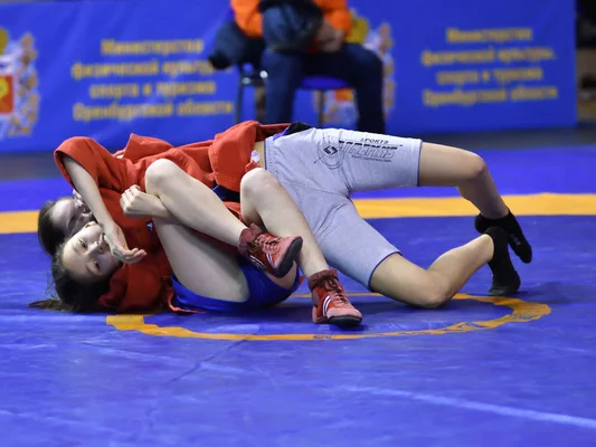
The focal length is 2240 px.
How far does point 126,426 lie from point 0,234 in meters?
4.94

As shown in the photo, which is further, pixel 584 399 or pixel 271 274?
pixel 271 274

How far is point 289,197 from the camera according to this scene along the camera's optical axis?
6228 millimetres

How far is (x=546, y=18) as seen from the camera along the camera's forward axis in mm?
16608

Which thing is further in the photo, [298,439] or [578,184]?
[578,184]

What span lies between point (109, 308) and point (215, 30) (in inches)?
355

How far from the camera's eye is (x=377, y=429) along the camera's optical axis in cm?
422

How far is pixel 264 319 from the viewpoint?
6224 mm

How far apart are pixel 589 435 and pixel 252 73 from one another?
10139 mm

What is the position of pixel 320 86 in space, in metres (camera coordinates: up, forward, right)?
(0.83, 13.55, 0.14)

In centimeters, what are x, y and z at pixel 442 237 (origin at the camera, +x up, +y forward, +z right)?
(-5, 848, 55)

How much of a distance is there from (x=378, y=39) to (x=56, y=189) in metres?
4.65

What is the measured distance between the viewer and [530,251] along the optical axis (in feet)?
23.0

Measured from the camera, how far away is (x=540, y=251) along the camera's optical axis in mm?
7915

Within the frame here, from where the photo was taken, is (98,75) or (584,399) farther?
(98,75)

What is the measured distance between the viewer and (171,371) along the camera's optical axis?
16.7 feet

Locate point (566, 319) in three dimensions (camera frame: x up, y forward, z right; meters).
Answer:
(-0.25, 5.93, 0.71)

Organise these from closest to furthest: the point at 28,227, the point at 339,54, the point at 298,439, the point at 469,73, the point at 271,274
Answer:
the point at 298,439 < the point at 271,274 < the point at 28,227 < the point at 339,54 < the point at 469,73

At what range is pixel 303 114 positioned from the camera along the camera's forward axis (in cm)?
1581

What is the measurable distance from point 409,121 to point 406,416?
1190cm

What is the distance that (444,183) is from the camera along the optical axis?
21.8 ft

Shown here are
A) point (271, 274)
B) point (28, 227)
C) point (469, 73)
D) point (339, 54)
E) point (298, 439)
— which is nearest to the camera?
point (298, 439)

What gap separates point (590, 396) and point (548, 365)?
46cm
